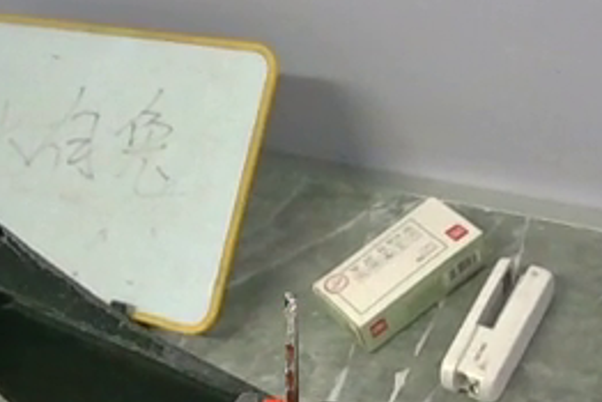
What is the true length of the small box, not its size in pixels? I need it in centimetres. -> 11.3
Depth to the small box, please. I need it in centimetres. -> 61.8
What would you say the width of the small box is? I need it in centimetres. -> 6.0
